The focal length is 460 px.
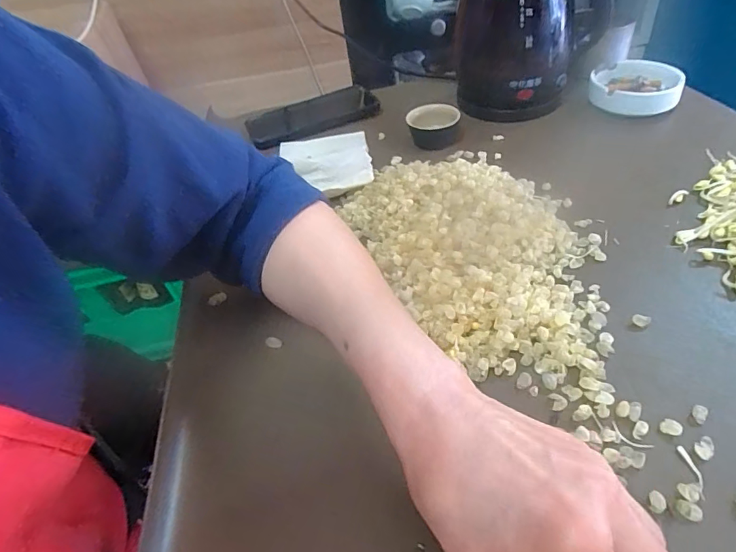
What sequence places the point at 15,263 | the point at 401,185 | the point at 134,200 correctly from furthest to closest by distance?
the point at 401,185 → the point at 134,200 → the point at 15,263

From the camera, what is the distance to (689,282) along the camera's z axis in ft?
1.050

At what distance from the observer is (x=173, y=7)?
0.826m

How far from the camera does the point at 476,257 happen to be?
0.348 m

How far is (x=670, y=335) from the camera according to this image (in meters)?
0.290

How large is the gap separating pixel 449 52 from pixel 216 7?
0.466 m

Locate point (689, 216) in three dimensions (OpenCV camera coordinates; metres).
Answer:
(0.276, -0.051, 0.367)

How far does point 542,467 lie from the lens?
0.575 feet

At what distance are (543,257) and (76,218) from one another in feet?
0.986

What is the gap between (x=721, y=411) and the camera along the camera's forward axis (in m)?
0.248

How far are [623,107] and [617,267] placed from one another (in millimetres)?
262

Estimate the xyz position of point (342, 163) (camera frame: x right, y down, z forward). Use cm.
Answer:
(-2.4, -11.4, 46.4)

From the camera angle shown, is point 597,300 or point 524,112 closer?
point 597,300

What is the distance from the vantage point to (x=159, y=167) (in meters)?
0.248

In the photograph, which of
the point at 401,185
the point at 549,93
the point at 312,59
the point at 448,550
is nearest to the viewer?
the point at 448,550

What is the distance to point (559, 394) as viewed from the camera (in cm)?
27.3

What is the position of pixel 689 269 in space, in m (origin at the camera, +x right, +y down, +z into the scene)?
(0.246, -0.005, 0.328)

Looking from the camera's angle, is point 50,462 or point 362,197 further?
point 362,197

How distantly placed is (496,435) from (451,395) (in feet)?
0.088

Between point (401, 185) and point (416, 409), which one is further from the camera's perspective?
point (401, 185)

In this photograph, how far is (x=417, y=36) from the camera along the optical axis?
0.997 metres

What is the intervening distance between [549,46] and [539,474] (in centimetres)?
45.8

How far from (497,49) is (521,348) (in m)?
0.365
